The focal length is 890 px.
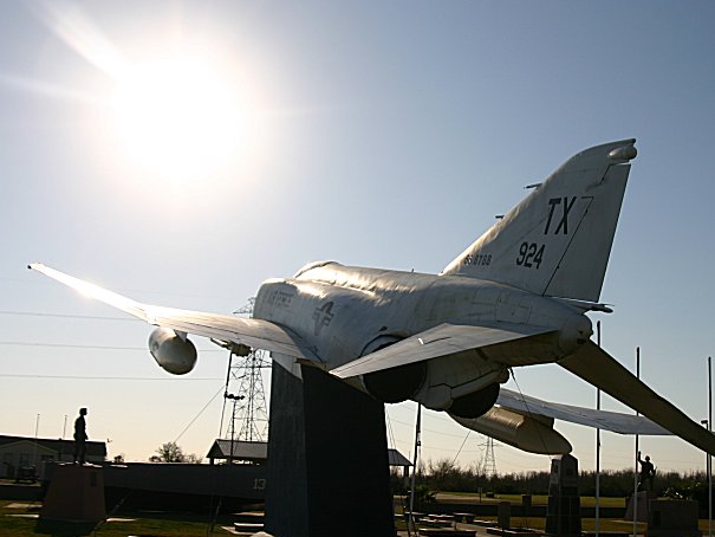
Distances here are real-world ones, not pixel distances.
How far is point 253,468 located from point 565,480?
44.6ft

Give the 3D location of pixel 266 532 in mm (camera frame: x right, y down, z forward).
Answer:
(-1749, 5100, 17138)

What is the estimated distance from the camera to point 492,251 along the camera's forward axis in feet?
42.3

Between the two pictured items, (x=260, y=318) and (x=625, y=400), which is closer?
(x=625, y=400)

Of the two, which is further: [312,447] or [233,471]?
[233,471]

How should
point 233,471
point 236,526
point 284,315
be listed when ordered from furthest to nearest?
point 233,471 > point 236,526 > point 284,315

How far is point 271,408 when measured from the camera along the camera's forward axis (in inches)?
696

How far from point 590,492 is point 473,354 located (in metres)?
62.4

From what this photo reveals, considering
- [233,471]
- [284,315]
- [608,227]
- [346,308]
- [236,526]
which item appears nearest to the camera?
[608,227]

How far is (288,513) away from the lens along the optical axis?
1615 cm

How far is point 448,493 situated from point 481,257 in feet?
217

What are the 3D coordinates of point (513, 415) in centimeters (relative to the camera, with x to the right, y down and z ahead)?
(283, 267, 1588)

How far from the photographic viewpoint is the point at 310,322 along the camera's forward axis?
16266mm

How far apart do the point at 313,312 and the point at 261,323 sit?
78.6 inches

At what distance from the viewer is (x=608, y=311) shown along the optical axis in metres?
10.5

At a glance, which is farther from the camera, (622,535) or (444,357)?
(622,535)

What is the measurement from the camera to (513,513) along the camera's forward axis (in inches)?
1782

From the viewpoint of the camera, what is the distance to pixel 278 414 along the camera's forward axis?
684 inches

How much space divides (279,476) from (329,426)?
1.89 m

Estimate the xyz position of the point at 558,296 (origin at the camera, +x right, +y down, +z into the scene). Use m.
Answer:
(2.62, 0.36, 11.42)

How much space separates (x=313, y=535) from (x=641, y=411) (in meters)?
6.16

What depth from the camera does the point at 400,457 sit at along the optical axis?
4637 centimetres

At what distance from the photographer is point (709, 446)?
1245 cm
